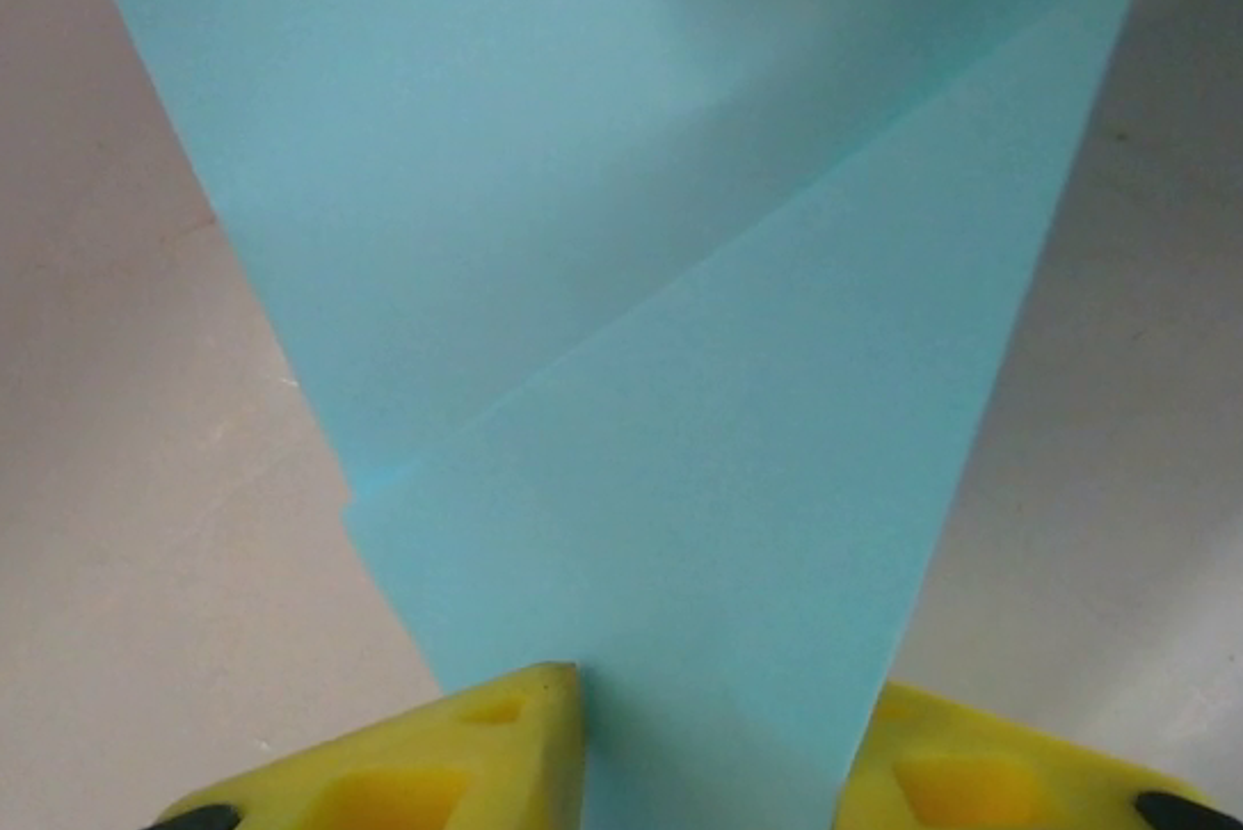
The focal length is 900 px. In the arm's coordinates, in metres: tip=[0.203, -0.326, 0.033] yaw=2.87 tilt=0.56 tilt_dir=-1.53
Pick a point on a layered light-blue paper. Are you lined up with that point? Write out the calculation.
Layered light-blue paper: at (638, 225)
Where the gripper would land: (683, 708)
Offset right in the image ~ -0.007 m
Offset up in the image ~ 0.054 m
Image right, in the arm's axes = (cos(yaw), sin(yaw)) = (cos(2.87), sin(2.87)) = (-0.963, 0.268)
Image up, in the arm's axes = (-sin(yaw), cos(yaw)) = (-0.268, -0.963)
Move = offset right * image right + offset up * image up = -0.007 * (-0.963, 0.268) + 0.054 * (-0.268, -0.963) = (-0.008, -0.054) m
New position = tip + move = (0.203, -0.326) + (-0.008, -0.054) = (0.195, -0.380) m
Distance to move = sqrt((-0.008)**2 + (-0.054)**2) = 0.055 m
Lined up (within 0.02 m)? 0.055 >= 0.02, so no
